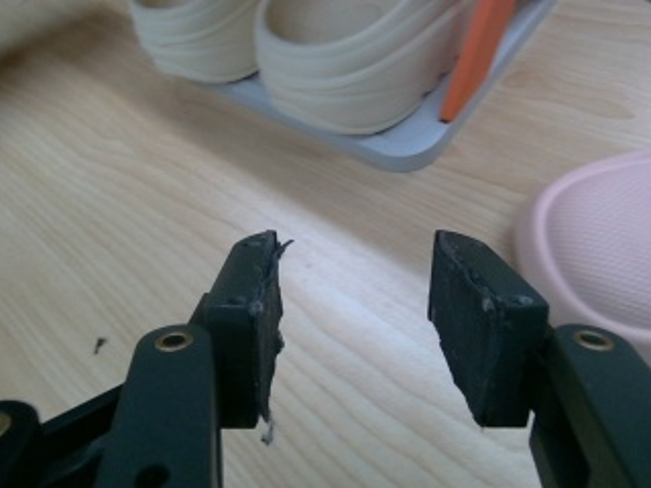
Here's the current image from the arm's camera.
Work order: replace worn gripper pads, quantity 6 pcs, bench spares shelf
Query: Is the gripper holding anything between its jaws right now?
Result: No, it's empty
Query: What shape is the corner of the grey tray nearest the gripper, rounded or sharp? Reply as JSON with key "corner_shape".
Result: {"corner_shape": "rounded"}
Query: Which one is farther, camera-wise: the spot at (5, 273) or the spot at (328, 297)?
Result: The spot at (5, 273).
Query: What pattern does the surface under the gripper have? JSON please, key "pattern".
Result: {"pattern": "wood grain"}
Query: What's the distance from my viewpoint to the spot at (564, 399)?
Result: Around 6 cm.
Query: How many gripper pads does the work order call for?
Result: 6 pcs
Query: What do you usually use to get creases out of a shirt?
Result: An iron
